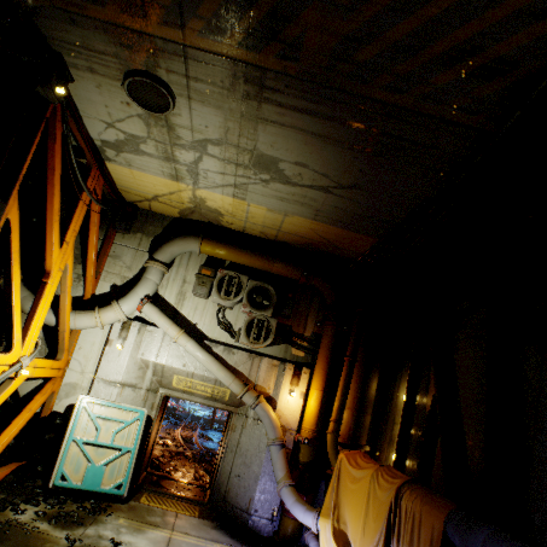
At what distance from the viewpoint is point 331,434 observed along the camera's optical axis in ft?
28.2

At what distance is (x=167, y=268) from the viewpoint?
9.83 metres

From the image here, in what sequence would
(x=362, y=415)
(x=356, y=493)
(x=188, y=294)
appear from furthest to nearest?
(x=188, y=294)
(x=362, y=415)
(x=356, y=493)

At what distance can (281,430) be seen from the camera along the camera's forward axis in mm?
9288

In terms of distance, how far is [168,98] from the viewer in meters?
6.13

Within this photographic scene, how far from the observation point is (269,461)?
9042 mm

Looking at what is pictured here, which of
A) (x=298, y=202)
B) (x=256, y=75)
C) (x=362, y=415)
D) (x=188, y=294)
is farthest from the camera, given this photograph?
(x=188, y=294)

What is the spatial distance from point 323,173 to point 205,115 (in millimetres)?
2252

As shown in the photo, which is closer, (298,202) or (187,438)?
(298,202)

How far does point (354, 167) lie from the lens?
6.81m

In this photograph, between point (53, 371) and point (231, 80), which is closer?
point (231, 80)

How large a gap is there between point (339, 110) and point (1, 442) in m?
8.51

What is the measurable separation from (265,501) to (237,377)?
2.99m

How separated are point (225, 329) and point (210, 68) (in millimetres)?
6381

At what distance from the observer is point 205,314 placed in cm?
1022

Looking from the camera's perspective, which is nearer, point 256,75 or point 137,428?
point 256,75

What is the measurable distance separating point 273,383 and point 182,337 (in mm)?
2580

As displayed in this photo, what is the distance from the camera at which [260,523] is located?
8.64 metres

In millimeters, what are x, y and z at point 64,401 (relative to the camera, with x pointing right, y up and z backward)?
(-5235, -3211, -9104)

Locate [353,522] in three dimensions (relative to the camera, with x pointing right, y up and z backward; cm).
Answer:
(145, -454, -679)

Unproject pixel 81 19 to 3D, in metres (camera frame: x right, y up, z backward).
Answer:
(-2.52, 3.30, -5.18)

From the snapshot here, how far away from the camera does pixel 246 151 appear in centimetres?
709

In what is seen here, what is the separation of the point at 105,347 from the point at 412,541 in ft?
24.7
